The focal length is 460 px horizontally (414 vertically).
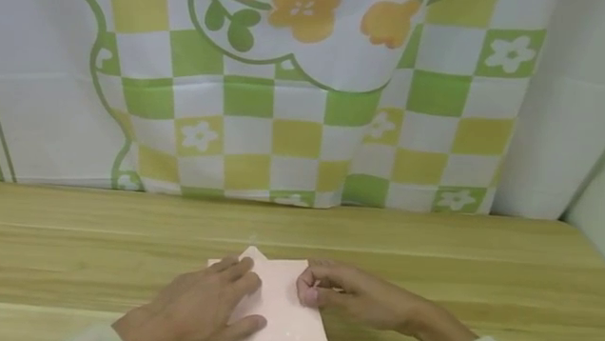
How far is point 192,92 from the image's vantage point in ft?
2.064

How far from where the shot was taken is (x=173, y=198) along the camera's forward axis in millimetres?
761

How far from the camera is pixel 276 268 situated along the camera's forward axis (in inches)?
22.77

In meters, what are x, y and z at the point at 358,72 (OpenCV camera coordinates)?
(0.072, -0.141, 0.607)

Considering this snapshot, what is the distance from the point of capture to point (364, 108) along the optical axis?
652 mm

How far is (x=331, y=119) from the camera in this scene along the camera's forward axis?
66.2 cm

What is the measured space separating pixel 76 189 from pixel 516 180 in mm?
710

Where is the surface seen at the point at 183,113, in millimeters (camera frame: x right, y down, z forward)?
(-172, -91, 650)

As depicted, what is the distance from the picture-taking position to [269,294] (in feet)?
1.802

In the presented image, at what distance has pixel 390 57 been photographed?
0.596 metres

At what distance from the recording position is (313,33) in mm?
577

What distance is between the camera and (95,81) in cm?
61.4

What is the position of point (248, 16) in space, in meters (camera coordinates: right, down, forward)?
(-0.068, -0.219, 0.572)

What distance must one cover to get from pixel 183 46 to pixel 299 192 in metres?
0.315

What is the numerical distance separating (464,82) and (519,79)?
6.6 cm

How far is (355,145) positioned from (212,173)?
0.232m
